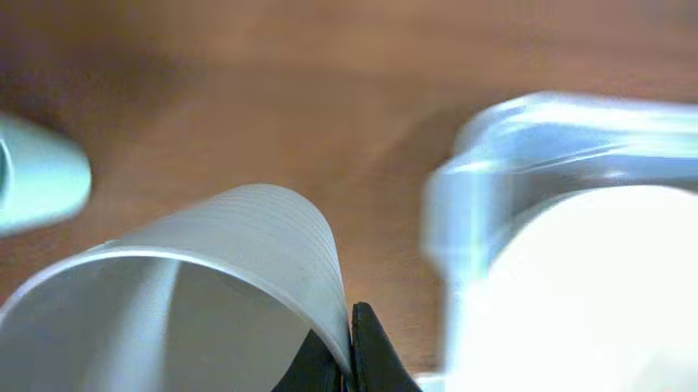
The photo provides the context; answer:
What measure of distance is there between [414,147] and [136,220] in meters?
0.240

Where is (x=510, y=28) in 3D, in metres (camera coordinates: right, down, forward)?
(0.144, -0.151, 0.314)

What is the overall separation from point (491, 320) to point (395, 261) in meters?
0.086

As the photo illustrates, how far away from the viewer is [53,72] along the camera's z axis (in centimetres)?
29.1

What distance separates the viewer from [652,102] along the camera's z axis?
0.318 metres

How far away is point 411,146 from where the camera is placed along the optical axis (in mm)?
305

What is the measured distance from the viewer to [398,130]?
305mm

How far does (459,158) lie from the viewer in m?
0.306

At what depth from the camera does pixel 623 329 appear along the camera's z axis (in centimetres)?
27.4

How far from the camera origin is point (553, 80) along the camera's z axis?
31.4cm

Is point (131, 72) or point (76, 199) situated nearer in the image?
point (76, 199)

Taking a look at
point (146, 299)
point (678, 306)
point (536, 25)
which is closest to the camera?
point (146, 299)

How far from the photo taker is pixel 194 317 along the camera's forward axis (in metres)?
0.131

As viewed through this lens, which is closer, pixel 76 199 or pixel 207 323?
pixel 207 323

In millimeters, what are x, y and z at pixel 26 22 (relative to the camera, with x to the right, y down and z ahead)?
(-269, -145, 292)

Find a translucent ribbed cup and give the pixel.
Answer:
(218, 250)

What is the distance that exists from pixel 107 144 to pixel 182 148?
0.203ft

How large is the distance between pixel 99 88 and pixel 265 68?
0.139 metres
